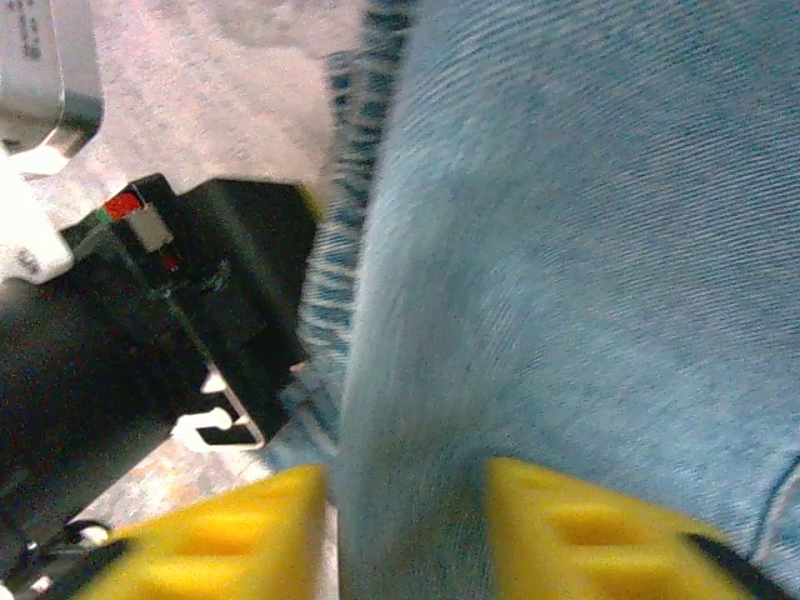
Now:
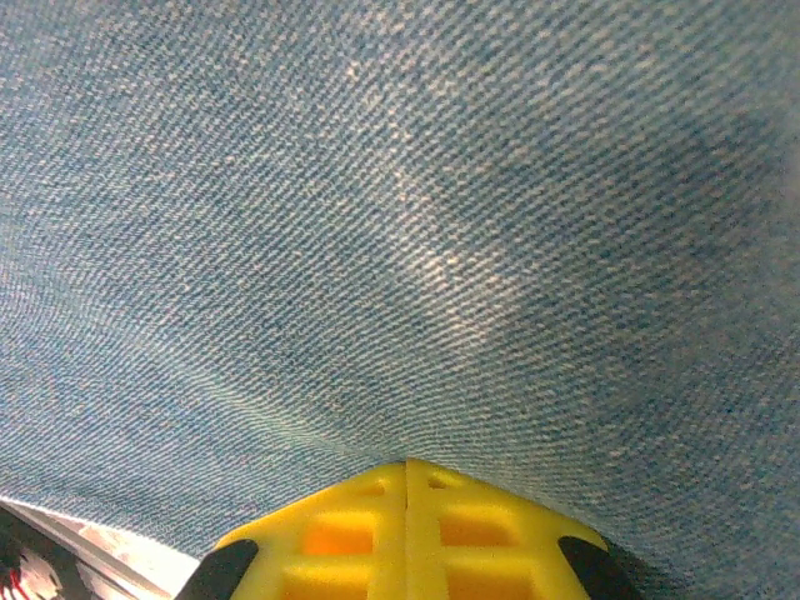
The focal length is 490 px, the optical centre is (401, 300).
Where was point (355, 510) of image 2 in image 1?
moved
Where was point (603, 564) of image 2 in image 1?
on the gripper
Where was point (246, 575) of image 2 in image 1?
on the gripper
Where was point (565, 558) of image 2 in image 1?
on the gripper
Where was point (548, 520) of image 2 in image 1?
on the gripper
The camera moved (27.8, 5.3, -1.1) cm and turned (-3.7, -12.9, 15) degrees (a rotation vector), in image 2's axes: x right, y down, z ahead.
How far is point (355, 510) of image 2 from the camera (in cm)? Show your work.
In image 1: it moved, so can't triangulate
Estimated depth ≈ 7.2 cm
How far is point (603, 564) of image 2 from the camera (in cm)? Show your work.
In image 1: it moves with the camera, so can't triangulate
Estimated depth ≈ 5.7 cm
